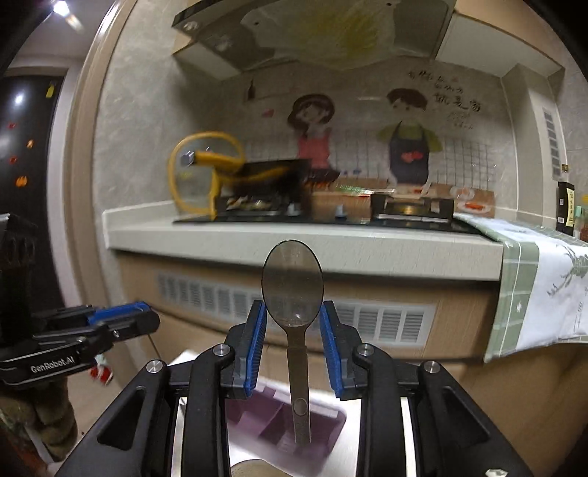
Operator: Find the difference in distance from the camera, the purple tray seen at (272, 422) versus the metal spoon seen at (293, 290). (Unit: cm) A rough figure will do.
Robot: 13
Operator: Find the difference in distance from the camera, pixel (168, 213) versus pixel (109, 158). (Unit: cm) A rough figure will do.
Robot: 26
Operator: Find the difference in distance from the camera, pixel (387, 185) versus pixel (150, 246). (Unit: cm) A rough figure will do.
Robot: 36
